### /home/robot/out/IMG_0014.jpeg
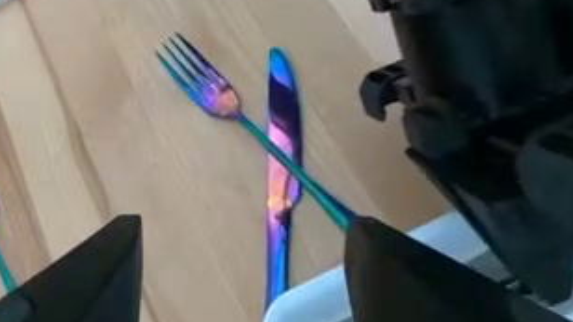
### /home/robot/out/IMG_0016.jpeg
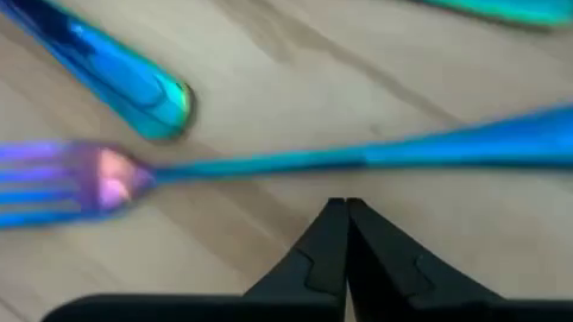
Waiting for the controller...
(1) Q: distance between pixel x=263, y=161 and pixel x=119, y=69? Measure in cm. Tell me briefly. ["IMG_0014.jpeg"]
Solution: The straight-line distance between pixel x=263, y=161 and pixel x=119, y=69 is 12.5 cm.
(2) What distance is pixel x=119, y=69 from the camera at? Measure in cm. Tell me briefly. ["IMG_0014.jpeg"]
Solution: Pixel x=119, y=69 appears at a camera distance of 40.7 cm.
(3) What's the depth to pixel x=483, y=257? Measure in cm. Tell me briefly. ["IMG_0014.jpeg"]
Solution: The camera sees pixel x=483, y=257 at a depth of 32.1 cm.
